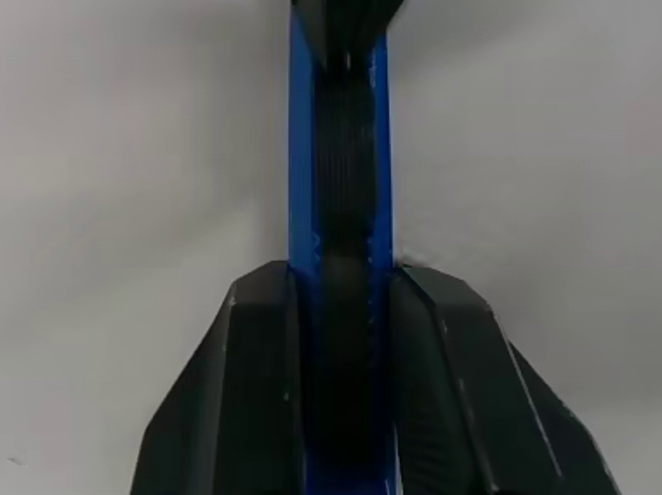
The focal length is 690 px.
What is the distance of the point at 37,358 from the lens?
0.344 feet

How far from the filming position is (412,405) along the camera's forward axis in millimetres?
78

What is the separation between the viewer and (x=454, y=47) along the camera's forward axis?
106 millimetres

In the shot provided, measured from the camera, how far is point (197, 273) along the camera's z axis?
105mm

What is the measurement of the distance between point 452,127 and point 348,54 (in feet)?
0.073

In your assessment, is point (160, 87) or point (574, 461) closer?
point (574, 461)

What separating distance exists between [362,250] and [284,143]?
0.024 meters

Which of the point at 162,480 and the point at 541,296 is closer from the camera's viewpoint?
the point at 162,480

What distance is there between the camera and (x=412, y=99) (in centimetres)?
10.6

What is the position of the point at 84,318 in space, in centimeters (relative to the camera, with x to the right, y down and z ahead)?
(-3.9, 1.1, 10.5)

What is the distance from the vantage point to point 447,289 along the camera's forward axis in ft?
0.281

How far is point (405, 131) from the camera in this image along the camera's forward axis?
0.105 m

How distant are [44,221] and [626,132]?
9.2 centimetres

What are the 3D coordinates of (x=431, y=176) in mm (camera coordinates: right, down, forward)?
(15, -11, 105)

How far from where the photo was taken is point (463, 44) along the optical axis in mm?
106

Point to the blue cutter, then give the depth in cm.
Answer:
(337, 221), 9.4 cm

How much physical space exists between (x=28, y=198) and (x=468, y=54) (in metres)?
0.073

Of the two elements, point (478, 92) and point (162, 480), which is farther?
point (478, 92)
